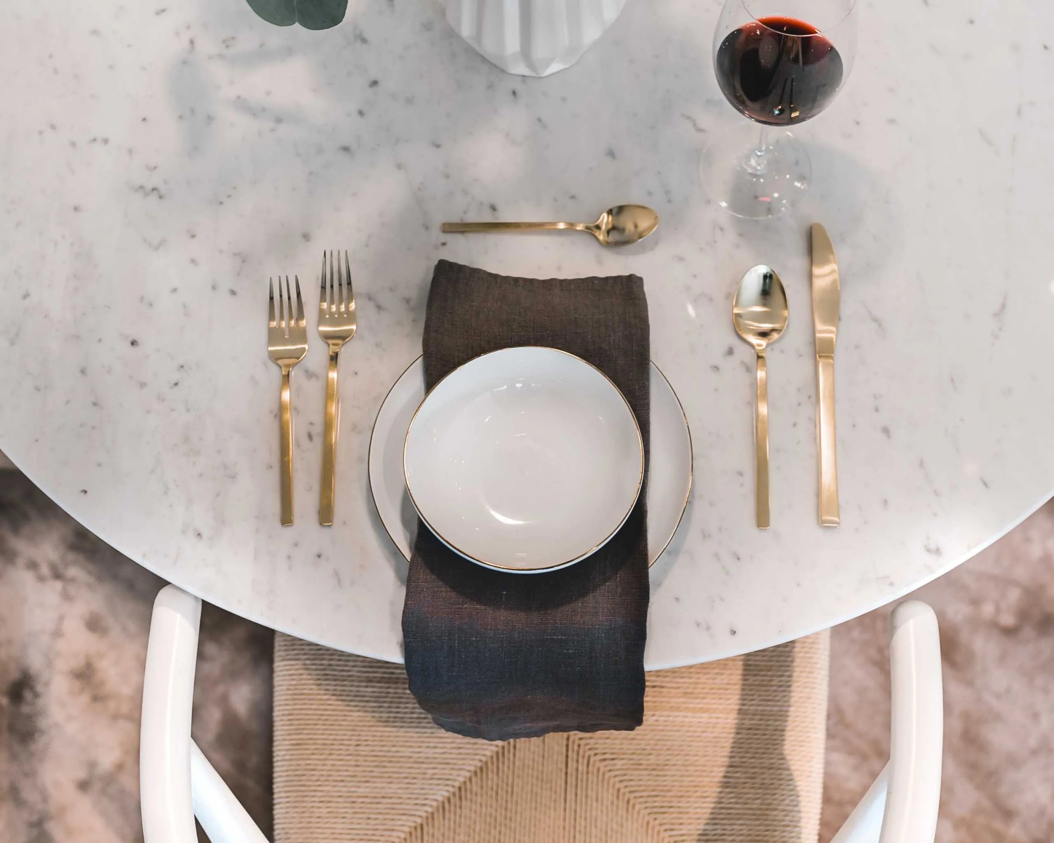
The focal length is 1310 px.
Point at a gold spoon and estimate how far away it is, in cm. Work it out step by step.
Pixel: (759, 333)
Edge pixels: (759, 264), (763, 529)
Span in pixels = √((763 − 759)² + (529 − 264)²) = 265 px
Actual span ≈ 21.8 cm
Distance = focal length × actual span / span in pixels = 1310 × 21.8 / 265 = 107.8 cm
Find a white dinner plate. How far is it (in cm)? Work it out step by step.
Pixel: (660, 465)
Edge pixels: (369, 455), (688, 465)
Span in pixels = √((688 − 369)² + (465 − 455)²) = 319 px
Actual span ≈ 25.0 cm
Distance = focal length × actual span / span in pixels = 1310 × 25.0 / 319 = 102.7 cm
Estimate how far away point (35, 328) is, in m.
1.08
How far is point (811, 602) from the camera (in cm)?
100.9
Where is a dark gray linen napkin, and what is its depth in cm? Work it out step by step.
Pixel: (554, 614)
Edge pixels: (525, 737), (542, 281)
Span in pixels = √((542 − 525)² + (737 − 281)²) = 456 px
Actual span ≈ 34.6 cm
Distance = focal length × actual span / span in pixels = 1310 × 34.6 / 456 = 99.4 cm
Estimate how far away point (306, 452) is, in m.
1.05
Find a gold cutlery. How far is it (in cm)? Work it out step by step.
Pixel: (825, 366)
Edge pixels: (817, 222), (830, 526)
Span in pixels = √((830 − 817)² + (526 − 222)²) = 304 px
Actual span ≈ 24.7 cm
Distance = focal length × actual span / span in pixels = 1310 × 24.7 / 304 = 106.4 cm
